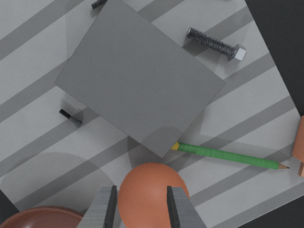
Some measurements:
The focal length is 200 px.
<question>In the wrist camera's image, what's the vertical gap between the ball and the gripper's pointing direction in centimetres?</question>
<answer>3.8 cm down relative to the gripper axis.</answer>
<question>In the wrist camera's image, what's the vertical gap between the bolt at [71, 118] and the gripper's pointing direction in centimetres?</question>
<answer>0.8 cm up relative to the gripper axis.</answer>
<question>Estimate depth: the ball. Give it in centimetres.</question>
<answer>Close to 15.6 cm.</answer>
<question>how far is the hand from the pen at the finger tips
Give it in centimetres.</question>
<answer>Approximately 13.3 cm.</answer>
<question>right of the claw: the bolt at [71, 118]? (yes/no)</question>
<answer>No.</answer>
